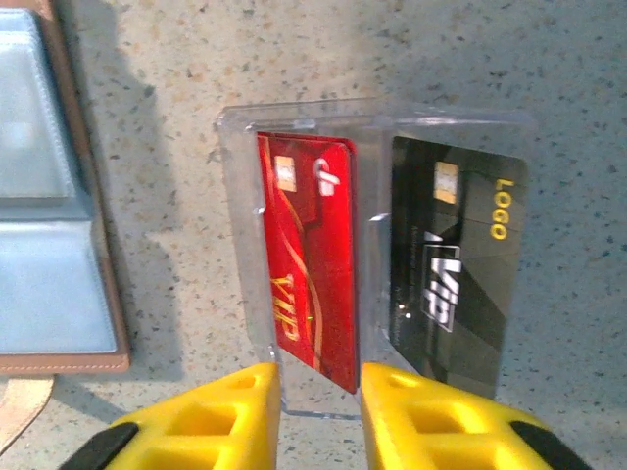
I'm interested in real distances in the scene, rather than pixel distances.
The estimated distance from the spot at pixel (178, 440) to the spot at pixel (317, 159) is 77 mm.
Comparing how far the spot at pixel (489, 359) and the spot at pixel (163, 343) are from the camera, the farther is the spot at pixel (163, 343).
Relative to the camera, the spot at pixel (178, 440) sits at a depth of 58 mm.
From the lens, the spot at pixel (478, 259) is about 103 mm away.
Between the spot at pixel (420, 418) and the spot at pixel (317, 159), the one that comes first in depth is the spot at pixel (420, 418).
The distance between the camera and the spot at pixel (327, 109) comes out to 140 mm.
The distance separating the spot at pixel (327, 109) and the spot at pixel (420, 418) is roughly 107 mm.
